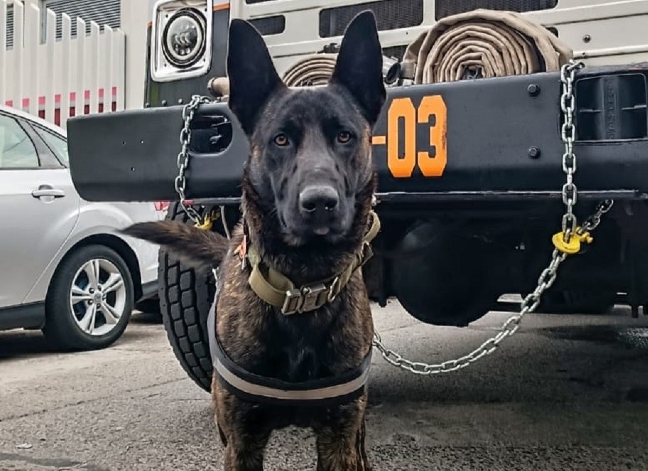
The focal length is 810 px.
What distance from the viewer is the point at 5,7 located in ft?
33.3

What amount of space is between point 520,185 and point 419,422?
4.45 feet

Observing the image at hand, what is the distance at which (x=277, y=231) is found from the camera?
2028 millimetres

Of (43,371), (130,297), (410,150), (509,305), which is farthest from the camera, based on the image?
(130,297)

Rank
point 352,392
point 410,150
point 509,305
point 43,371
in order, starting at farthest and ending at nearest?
point 43,371
point 509,305
point 410,150
point 352,392

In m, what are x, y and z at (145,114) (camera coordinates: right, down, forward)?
(-0.62, -0.42, 2.78)

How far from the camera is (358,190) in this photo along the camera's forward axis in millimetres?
2060

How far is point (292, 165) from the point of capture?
1.96 metres

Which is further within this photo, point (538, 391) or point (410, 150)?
point (538, 391)

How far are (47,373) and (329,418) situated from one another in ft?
9.88

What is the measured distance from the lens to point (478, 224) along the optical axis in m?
2.84

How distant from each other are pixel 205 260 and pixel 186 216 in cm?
72

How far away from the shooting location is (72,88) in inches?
369

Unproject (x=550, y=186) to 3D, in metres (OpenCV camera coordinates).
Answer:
(0.62, -0.13, 2.23)

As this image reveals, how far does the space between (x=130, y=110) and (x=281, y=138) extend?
41.0 inches

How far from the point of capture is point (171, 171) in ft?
8.92

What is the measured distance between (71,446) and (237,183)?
4.03 feet

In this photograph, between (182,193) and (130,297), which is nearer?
(182,193)

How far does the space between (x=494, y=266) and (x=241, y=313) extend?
1.40 metres

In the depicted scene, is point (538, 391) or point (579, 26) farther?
point (538, 391)

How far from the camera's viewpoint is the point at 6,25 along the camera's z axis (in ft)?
34.0

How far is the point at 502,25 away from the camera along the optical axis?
8.28 ft

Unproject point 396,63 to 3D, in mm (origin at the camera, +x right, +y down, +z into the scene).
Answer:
(254, -601, 2836)
